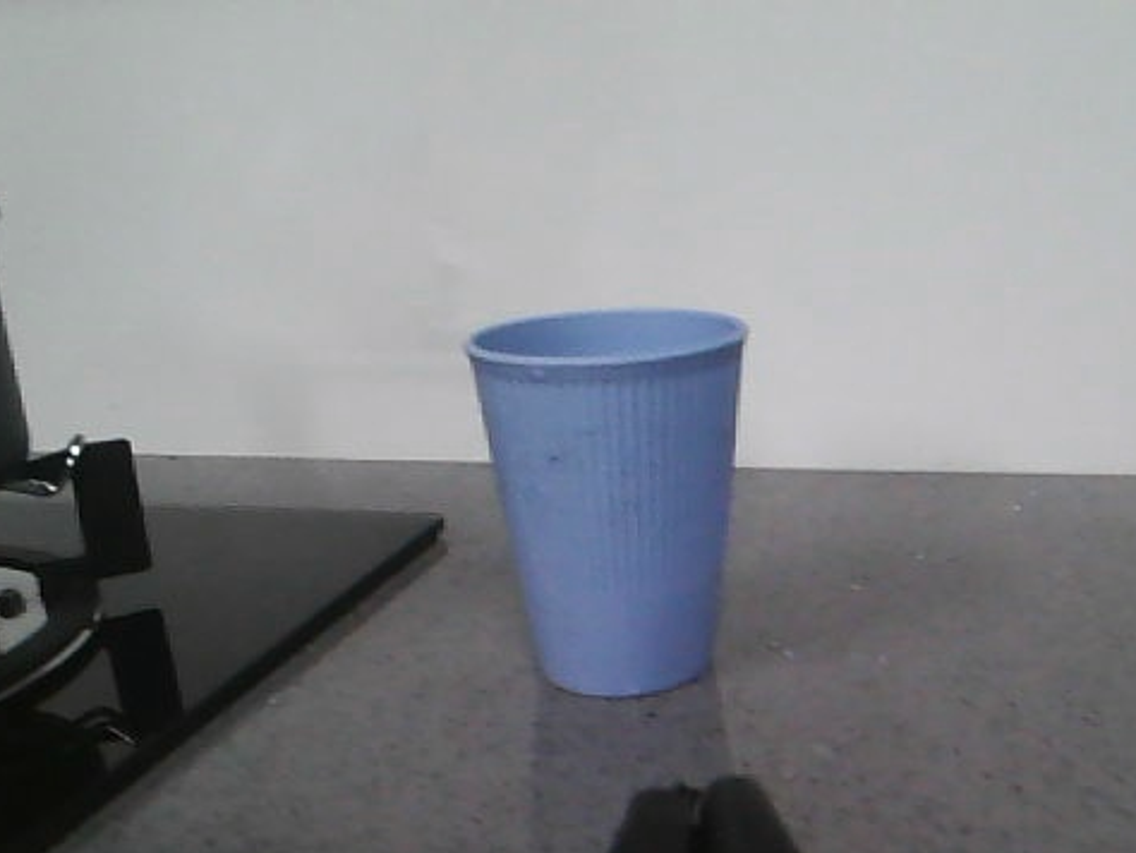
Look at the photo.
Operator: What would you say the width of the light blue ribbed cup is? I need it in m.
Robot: 0.065 metres.
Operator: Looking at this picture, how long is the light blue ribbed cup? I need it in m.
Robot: 0.123 metres.
